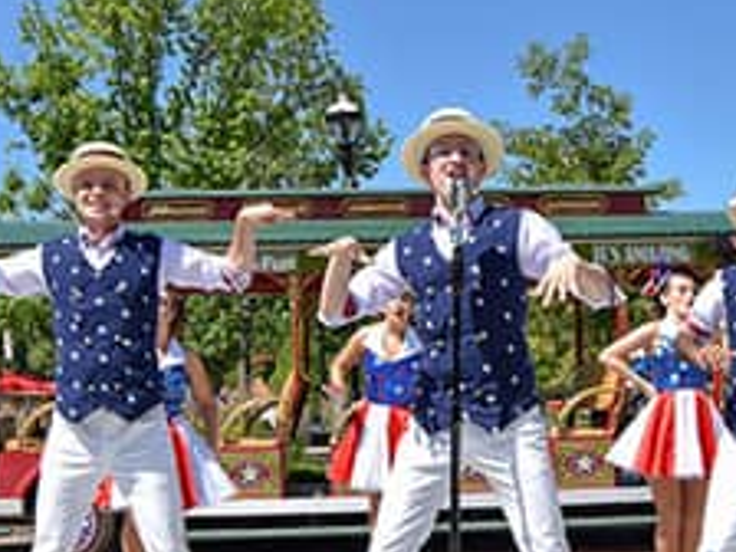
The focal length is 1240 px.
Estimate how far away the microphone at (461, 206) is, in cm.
391.4
